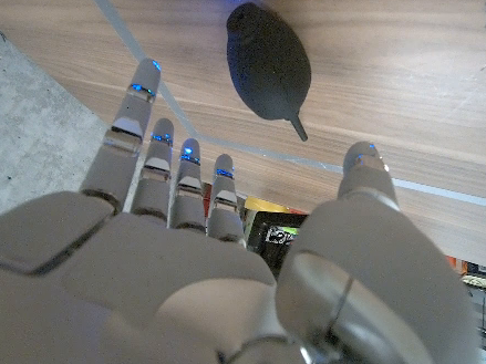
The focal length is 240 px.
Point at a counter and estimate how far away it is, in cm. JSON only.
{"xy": [423, 90], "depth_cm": 17.4}
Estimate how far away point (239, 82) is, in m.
0.160
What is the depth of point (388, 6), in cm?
13.5
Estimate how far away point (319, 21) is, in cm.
15.6
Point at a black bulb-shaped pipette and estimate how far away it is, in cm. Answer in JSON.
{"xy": [269, 62], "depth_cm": 14.7}
